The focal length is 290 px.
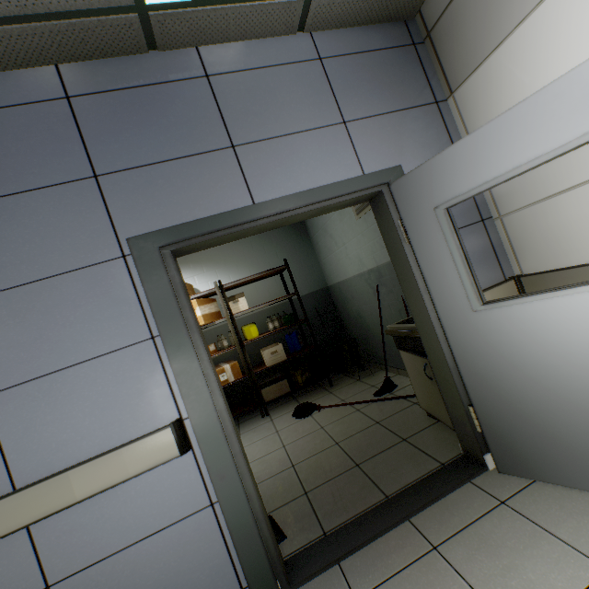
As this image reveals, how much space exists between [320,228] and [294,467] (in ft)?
12.4

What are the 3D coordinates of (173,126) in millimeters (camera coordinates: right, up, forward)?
(-744, 1032, 1810)

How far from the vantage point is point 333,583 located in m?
1.63

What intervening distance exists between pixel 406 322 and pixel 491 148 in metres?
1.78

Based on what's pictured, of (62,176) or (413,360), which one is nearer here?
(62,176)

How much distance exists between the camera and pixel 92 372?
62.0 inches

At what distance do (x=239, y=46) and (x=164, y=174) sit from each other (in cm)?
104

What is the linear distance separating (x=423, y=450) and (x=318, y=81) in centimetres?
297

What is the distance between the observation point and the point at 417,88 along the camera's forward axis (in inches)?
88.4

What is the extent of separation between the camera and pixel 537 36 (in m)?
1.66

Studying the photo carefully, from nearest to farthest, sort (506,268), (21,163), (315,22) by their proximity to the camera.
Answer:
(21,163) < (315,22) < (506,268)

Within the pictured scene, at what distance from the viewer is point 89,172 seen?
5.50ft

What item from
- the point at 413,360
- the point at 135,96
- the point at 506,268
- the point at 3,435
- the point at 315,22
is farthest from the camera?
the point at 413,360

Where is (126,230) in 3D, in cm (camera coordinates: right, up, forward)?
(-96, 37, 169)

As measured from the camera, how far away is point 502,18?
5.86ft

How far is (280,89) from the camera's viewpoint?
6.54 feet

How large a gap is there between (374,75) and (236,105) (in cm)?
107

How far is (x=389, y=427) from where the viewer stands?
301 centimetres

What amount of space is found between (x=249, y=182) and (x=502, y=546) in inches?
95.9

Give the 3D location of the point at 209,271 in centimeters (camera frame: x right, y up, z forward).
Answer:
(-157, 41, 542)

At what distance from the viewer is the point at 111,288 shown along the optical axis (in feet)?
5.38

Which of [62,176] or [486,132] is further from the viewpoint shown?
[62,176]

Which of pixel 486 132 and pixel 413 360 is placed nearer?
pixel 486 132
